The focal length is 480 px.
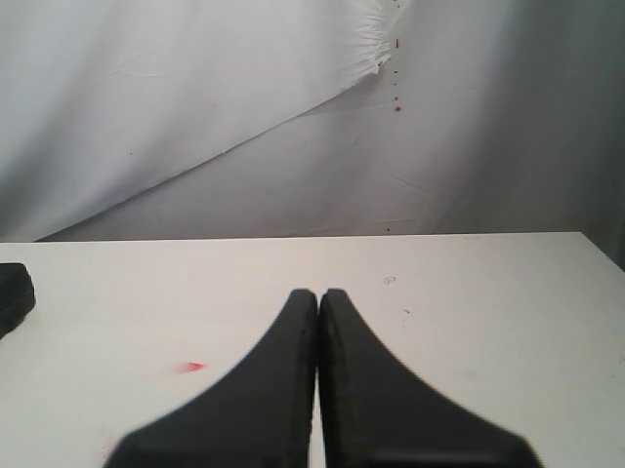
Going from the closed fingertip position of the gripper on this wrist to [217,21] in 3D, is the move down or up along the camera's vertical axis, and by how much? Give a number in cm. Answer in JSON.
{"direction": "up", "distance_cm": 37.1}

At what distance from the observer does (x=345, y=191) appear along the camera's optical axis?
0.98 metres

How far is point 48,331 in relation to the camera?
52.7cm

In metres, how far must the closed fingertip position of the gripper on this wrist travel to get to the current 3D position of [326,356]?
0.03

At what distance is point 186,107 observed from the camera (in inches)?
35.73

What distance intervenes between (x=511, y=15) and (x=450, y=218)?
0.39m

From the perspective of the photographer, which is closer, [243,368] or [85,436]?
[243,368]

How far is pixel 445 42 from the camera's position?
861 mm

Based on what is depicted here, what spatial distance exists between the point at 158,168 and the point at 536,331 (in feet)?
2.42

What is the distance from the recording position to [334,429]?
0.07 m

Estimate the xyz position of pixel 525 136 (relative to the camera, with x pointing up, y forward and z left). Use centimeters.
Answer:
(15.0, 92.0, -40.6)

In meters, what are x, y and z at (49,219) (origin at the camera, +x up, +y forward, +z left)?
(-0.011, 1.001, 0.540)

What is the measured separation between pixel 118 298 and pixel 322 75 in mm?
526

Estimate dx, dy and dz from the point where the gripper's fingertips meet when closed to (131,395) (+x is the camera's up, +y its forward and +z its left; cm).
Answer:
(-12.8, 31.3, 16.2)

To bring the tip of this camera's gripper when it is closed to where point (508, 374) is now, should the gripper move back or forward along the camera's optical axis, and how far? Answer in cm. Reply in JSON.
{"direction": "forward", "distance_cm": 31.6}

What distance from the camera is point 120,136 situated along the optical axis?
92.8 centimetres

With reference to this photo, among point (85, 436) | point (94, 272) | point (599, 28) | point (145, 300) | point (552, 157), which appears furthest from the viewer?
point (552, 157)

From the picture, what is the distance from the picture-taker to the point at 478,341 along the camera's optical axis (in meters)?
0.48

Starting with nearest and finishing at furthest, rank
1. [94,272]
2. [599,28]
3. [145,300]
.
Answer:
[145,300]
[94,272]
[599,28]

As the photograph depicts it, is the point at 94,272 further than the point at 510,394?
Yes

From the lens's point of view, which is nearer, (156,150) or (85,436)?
(85,436)

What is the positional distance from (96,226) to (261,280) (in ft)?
1.87

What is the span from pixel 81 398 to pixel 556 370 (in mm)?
425

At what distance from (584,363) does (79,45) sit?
89.7 cm

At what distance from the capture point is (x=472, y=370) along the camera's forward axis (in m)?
0.44

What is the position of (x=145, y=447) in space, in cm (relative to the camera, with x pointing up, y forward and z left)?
(-2.5, 5.2, 1.8)

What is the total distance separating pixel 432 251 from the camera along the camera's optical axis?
0.66 metres
